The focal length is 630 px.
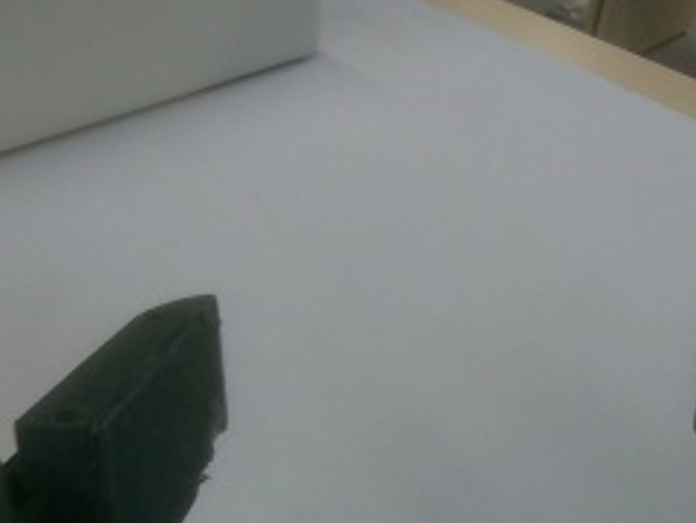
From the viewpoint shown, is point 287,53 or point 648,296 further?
point 287,53

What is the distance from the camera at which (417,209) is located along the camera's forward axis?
0.306 metres

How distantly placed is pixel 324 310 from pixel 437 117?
0.545 ft

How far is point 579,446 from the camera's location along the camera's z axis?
0.693ft

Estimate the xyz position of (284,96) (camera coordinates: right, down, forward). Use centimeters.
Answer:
(-3.7, -10.0, 39.0)

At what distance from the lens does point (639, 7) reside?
1798 mm

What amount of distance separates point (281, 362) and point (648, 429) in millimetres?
137

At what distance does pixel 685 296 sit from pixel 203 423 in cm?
24.2

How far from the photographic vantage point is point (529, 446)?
0.696 ft

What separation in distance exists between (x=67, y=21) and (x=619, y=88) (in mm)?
321

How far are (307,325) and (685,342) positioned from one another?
0.154m

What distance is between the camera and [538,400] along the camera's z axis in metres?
0.226

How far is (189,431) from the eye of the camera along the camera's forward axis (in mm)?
84

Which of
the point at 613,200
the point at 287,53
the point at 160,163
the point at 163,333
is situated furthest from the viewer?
the point at 287,53

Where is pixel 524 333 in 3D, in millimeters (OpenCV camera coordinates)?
(72, 29, 249)

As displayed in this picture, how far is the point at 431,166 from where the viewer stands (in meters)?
0.335

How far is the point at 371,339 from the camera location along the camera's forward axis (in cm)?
24.9

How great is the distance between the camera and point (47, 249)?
0.961 ft

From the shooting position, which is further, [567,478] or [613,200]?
[613,200]

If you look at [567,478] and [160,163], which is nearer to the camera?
[567,478]

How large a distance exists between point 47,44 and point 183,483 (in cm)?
30.3

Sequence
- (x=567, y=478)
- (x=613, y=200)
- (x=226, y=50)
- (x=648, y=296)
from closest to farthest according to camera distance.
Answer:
(x=567, y=478), (x=648, y=296), (x=613, y=200), (x=226, y=50)

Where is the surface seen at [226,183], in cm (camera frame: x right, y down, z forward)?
(-6.0, -3.9, 32.7)
